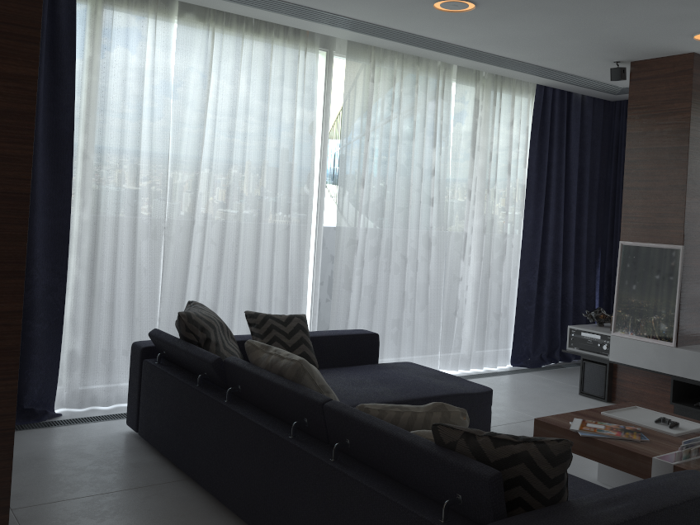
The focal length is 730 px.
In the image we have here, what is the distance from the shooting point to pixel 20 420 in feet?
13.8

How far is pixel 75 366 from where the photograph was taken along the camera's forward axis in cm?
447

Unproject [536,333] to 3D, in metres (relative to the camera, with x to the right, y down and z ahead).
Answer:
(1.72, 0.65, 6.81)

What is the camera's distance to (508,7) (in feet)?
13.7

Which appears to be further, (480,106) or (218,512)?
(480,106)

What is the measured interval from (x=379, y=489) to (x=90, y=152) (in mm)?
2982

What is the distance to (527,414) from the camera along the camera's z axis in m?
5.02

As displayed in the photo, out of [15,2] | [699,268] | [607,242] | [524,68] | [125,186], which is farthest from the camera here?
[607,242]

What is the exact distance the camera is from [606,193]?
7.16 m

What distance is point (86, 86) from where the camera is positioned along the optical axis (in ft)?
14.3

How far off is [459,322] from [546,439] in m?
4.11

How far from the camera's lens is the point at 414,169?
581 cm

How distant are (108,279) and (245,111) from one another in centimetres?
143

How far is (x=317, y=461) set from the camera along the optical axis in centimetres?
257

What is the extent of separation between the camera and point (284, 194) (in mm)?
5159

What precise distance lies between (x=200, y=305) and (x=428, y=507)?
2.18 meters

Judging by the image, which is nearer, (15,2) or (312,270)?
(15,2)

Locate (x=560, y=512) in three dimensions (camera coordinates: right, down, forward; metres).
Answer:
(0.57, 0.68, 2.04)

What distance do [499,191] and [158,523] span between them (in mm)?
4293

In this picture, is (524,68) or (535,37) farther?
(524,68)

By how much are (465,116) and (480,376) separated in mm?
2175

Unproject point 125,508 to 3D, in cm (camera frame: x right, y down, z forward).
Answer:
(-94, 102, 314)

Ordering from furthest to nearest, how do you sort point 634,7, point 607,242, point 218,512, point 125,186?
point 607,242, point 125,186, point 634,7, point 218,512
